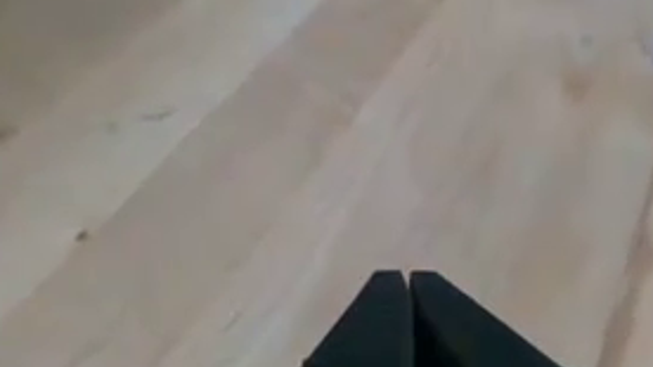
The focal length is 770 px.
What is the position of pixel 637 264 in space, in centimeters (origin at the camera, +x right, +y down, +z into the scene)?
(14.2, 3.7, 35.0)

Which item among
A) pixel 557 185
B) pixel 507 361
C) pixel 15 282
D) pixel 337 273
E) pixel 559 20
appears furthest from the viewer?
pixel 559 20

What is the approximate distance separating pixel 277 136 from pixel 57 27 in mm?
101

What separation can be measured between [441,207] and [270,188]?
2.98 inches

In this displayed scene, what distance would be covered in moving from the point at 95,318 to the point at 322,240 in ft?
0.297

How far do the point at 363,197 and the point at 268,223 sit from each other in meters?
0.046

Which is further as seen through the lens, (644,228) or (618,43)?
(618,43)

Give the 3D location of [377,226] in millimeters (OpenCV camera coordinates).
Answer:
(21, 17, 311)

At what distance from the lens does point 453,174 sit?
1.130ft

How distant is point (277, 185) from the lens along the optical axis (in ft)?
1.007

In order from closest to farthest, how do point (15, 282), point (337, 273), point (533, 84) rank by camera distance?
1. point (15, 282)
2. point (337, 273)
3. point (533, 84)

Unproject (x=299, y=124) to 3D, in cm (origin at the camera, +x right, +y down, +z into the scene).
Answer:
(-1.2, -2.6, 33.0)

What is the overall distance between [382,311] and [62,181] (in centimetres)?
20.9

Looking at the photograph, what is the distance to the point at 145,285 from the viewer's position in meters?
0.261

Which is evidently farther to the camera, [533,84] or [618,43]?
[618,43]

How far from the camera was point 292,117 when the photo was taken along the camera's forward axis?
0.332 m

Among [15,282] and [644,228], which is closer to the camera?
[15,282]

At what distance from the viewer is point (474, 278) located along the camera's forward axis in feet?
1.017

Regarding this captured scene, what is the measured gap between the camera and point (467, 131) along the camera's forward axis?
1.201ft

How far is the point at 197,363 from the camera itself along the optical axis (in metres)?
0.251

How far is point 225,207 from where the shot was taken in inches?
11.49

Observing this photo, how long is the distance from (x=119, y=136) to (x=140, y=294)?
68 mm

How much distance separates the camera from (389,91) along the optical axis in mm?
363
